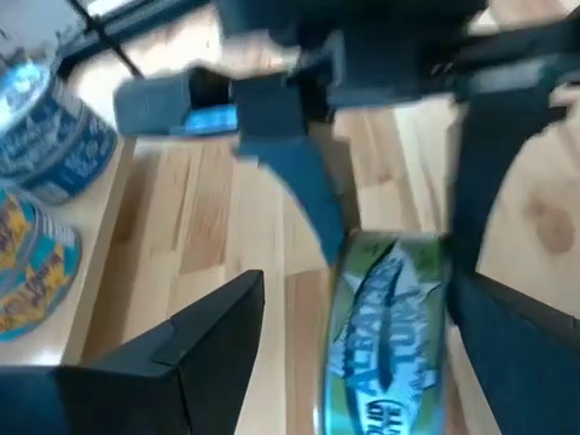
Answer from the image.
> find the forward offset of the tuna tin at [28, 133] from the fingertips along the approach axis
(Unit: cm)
around 15.9 centimeters
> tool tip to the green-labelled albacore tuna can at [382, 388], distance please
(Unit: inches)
around 1.0 inches
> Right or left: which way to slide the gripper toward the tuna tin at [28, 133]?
left
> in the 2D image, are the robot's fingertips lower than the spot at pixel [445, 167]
yes
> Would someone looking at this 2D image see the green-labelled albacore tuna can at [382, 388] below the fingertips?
yes
